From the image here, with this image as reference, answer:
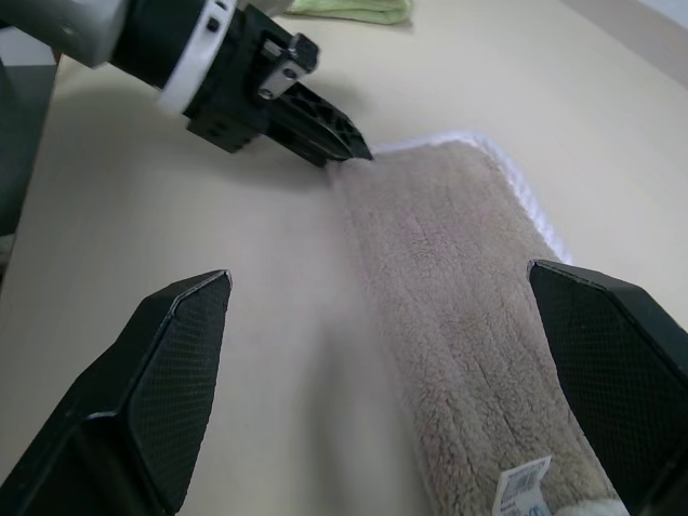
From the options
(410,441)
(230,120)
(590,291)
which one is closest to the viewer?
(590,291)

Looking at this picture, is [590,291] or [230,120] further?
[230,120]

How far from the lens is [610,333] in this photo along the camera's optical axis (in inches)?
2.84

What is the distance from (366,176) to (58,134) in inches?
6.66

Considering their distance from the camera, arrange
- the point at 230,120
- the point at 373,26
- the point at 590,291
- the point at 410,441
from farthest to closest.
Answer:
the point at 373,26 → the point at 230,120 → the point at 410,441 → the point at 590,291

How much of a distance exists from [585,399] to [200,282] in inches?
3.05

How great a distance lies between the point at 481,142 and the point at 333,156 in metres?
0.10

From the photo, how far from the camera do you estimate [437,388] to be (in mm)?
159

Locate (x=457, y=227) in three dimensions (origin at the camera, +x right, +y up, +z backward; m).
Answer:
(0.057, 0.015, -0.216)

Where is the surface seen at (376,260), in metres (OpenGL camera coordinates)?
(0.015, -0.001, -0.198)

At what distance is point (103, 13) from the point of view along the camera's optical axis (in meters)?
0.16

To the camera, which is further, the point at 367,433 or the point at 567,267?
the point at 367,433

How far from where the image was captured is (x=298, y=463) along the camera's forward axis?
13.9 centimetres

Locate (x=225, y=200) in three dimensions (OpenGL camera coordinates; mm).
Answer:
(-59, 29, -213)

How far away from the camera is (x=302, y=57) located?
0.18 m

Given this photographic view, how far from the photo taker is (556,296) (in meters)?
0.09

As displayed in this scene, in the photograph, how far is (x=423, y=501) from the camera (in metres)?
0.14

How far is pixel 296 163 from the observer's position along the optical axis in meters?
0.24

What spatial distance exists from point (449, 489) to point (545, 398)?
52 millimetres

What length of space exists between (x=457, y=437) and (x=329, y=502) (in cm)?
4.9

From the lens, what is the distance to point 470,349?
17.1 cm

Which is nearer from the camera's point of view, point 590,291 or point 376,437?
point 590,291

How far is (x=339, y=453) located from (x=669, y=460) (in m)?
0.10
